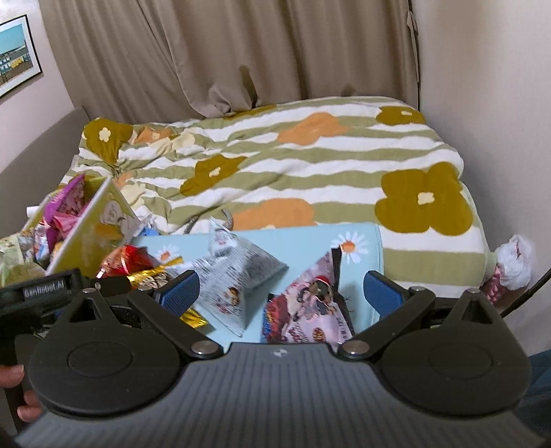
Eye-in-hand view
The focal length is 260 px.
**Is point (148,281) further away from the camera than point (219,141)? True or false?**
false

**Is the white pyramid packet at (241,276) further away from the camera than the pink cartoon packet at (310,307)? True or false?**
true

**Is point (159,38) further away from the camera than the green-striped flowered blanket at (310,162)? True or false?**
true

